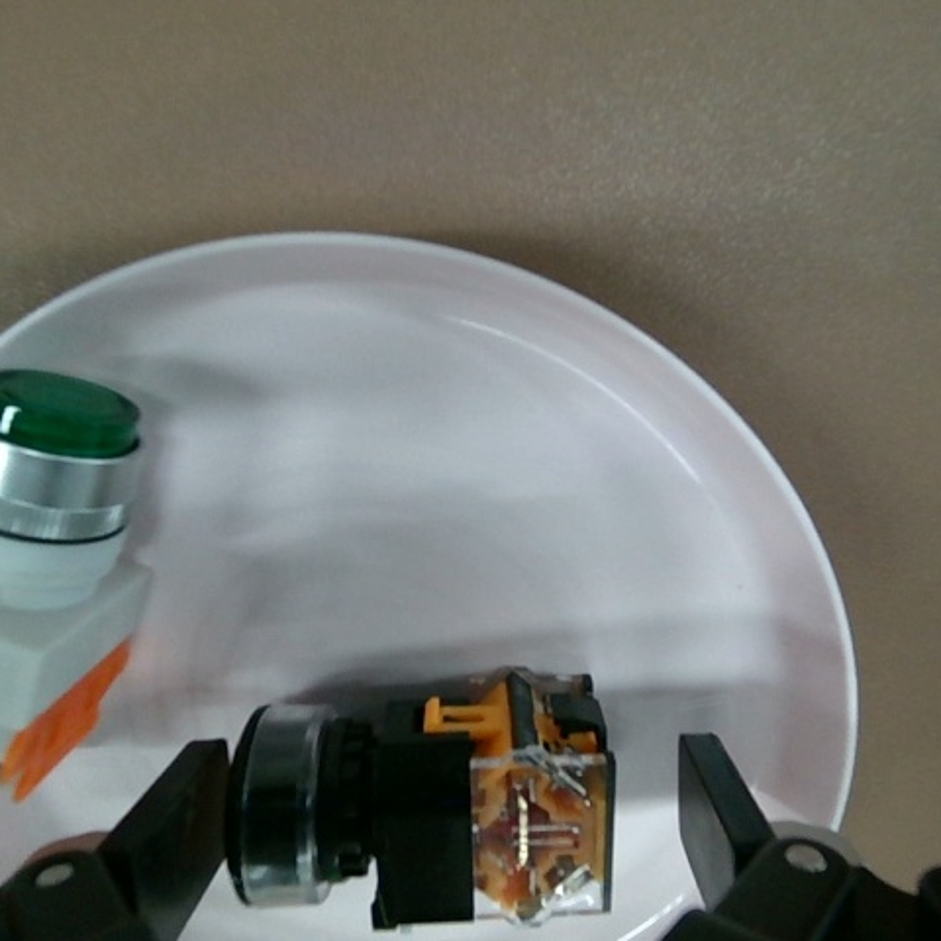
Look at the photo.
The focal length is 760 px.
Q: If I stand where the camera is, which way do I move my hand to go from the white-and-green component @ (20, 589) to the orange switch @ (432, 824), right or left? Format: JSON
A: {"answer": "right"}
Q: From the viewpoint of someone looking back toward the camera, is the orange switch @ (432, 824) right of the white-and-green component @ (20, 589)? Format: JSON
A: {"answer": "no"}
